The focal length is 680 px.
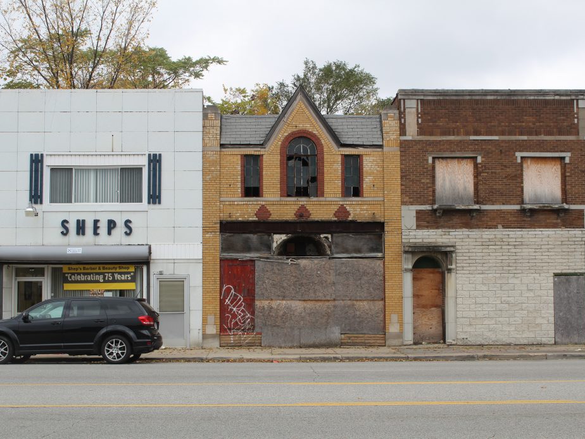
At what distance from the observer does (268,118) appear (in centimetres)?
2137

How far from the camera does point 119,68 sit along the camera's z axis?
34.1 meters

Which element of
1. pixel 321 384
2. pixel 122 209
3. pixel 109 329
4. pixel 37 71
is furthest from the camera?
pixel 37 71

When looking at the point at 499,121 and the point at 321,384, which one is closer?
the point at 321,384

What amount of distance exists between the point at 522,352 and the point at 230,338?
823cm

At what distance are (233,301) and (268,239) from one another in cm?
212

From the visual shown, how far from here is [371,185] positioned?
20.7m

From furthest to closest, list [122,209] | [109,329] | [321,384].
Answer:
[122,209] > [109,329] > [321,384]

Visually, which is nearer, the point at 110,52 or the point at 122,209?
the point at 122,209

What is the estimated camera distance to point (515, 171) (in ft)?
68.2

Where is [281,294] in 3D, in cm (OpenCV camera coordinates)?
(-33, 225, 2025)

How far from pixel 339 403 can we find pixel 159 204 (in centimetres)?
1188

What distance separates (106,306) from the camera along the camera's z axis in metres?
16.1

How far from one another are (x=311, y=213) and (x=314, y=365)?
18.6ft

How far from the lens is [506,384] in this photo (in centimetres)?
1189

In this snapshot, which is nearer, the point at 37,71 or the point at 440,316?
the point at 440,316

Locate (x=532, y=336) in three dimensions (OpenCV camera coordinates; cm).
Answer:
(719, 351, 2044)

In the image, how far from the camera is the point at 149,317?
16207mm

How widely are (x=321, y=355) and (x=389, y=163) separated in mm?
6319

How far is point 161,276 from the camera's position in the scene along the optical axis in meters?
20.1

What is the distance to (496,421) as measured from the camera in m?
8.71

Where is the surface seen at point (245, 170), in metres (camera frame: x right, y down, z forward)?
(-1.43, -1.48, 20.64)

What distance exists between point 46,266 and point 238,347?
626 centimetres
